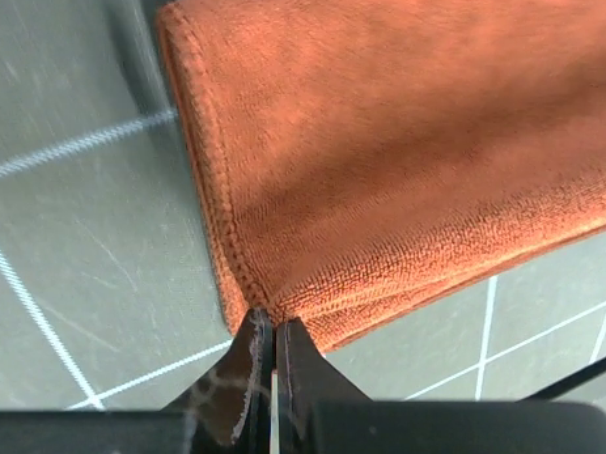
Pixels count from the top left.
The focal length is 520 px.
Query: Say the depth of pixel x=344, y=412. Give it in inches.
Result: 1.3
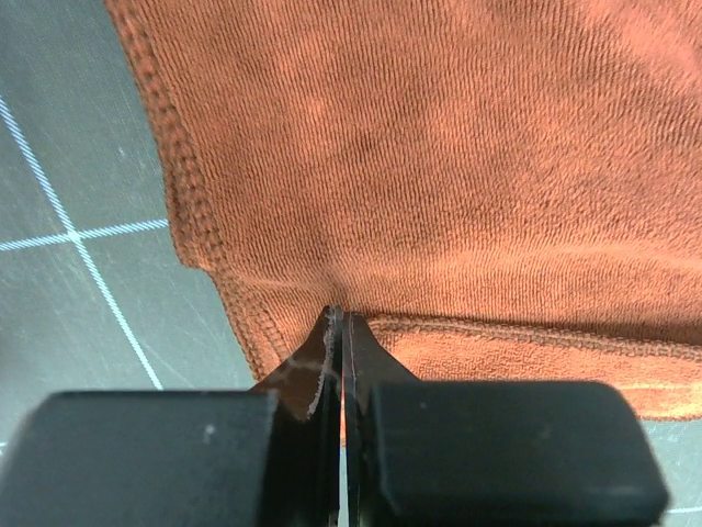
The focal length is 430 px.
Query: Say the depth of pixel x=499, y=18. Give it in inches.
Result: 4.3
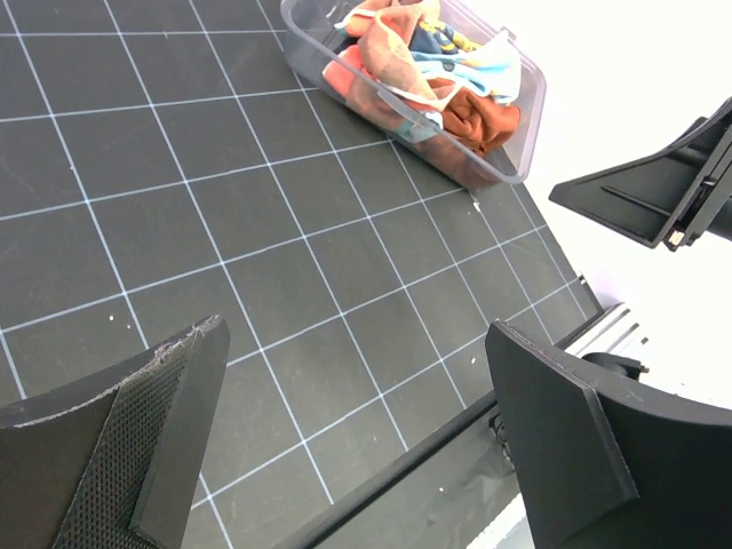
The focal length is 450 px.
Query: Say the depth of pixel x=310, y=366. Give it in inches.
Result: 20.1
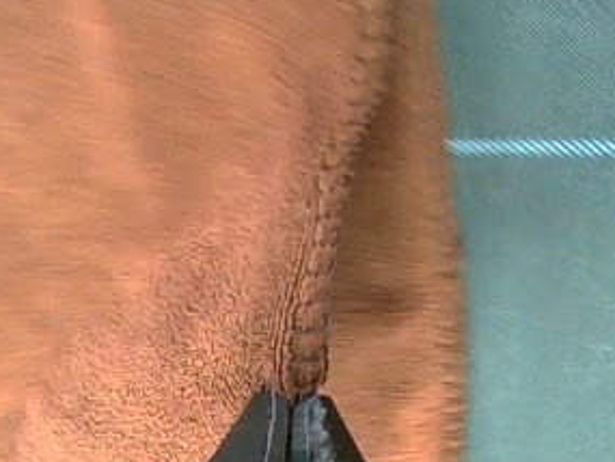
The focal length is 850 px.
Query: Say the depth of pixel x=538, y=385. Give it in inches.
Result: 7.4
